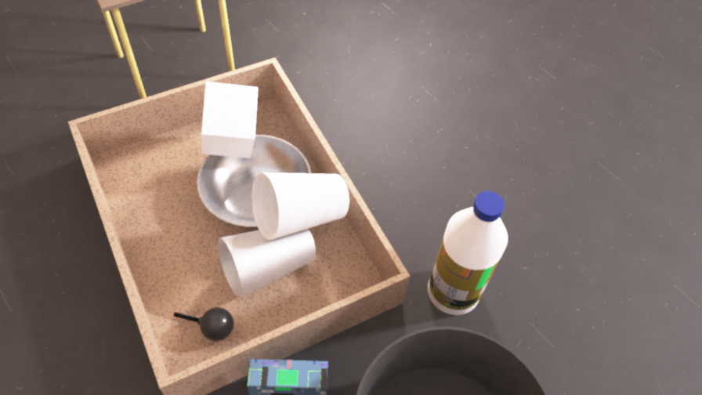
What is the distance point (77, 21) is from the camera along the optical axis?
106.5 centimetres

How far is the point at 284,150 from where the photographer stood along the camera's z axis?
890 mm

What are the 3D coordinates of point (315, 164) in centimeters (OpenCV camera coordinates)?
(-5.2, -4.7, 91.3)

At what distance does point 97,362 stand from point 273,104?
44.9 centimetres

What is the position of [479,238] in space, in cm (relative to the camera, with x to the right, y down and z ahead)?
(13.5, 4.3, 66.6)

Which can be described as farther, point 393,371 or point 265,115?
point 265,115

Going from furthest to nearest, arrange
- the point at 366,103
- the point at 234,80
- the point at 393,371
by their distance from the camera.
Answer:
the point at 366,103, the point at 234,80, the point at 393,371

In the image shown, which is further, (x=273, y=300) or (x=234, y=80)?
(x=234, y=80)

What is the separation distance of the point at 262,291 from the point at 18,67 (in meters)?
0.57

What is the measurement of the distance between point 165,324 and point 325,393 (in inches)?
8.70

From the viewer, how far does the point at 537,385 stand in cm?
63.8

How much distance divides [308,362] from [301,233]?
0.546ft

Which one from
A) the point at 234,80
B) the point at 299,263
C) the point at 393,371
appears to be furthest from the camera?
the point at 234,80

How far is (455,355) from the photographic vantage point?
2.340 feet

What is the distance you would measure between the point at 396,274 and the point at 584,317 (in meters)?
0.25

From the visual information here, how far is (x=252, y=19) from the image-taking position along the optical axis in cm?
109.0

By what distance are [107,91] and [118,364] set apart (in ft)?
1.46

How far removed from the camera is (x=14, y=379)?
2.373 ft

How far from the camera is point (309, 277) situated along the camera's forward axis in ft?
2.66

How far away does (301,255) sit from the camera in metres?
0.78

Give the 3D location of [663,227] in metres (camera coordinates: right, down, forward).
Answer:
(0.439, 0.042, 0.886)

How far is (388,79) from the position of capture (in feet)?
3.36

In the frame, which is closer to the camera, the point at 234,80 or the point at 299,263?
the point at 299,263
